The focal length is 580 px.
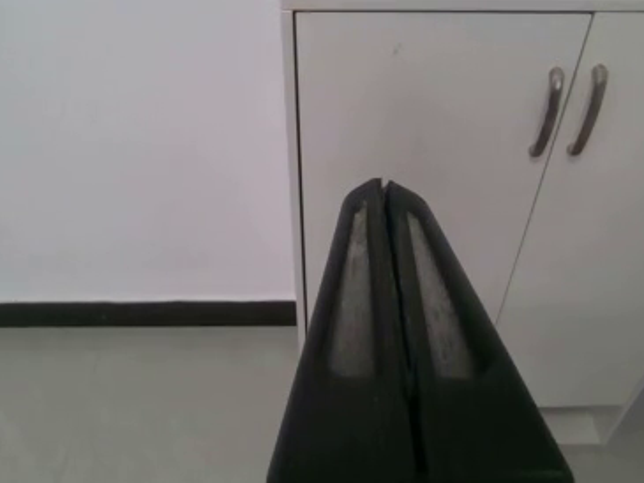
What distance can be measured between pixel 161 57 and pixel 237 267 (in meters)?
0.450

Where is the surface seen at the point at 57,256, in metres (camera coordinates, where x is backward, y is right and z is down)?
(-1.137, -0.513, 0.028)

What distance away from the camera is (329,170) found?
60.4cm

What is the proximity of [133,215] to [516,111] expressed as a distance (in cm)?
73.6

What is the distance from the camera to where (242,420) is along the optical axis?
1.134m

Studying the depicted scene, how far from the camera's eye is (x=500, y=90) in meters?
0.551

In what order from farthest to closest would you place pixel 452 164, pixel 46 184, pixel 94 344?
pixel 94 344 → pixel 46 184 → pixel 452 164

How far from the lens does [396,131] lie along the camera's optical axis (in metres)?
0.576

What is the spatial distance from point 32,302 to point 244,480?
0.577 meters

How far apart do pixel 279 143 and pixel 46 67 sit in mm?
365

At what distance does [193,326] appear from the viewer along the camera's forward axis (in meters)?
1.268

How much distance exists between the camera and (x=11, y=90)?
35.05 inches

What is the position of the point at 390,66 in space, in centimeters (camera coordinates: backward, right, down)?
(-52.5, 6.3, -16.1)

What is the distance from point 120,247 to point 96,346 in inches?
10.12

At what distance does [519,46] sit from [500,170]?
0.143 meters

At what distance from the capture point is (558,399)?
97.2 cm

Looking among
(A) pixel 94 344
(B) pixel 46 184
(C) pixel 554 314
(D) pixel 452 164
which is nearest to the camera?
(D) pixel 452 164

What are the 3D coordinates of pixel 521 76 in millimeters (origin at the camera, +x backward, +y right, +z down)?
(-542, 190, -157)

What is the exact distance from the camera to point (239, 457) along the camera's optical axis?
3.560 feet

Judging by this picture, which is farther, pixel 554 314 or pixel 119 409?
pixel 119 409

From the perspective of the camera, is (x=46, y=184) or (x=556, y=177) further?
(x=46, y=184)

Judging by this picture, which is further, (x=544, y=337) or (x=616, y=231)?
(x=544, y=337)

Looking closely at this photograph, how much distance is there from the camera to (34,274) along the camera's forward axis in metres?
1.173
